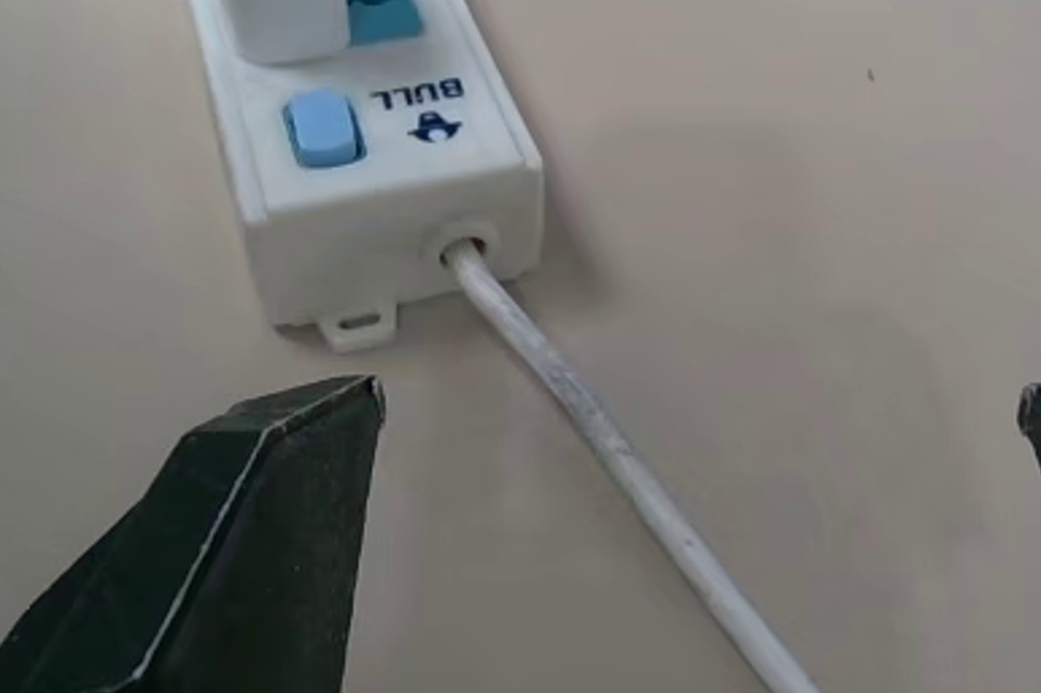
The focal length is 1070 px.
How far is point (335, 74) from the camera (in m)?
0.201
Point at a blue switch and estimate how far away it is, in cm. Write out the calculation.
Position in the image: (319, 128)
Opposite edges: (290, 136), (356, 120)
Size in pixels = √((356 − 290)² + (136 − 120)²) = 68 px
Real size ≈ 1.2 cm
Depth = focal length × real size ÷ size in pixels = 1070 × 1.2 ÷ 68 = 18.9 cm
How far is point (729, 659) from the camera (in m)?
0.168
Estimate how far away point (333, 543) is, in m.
0.089
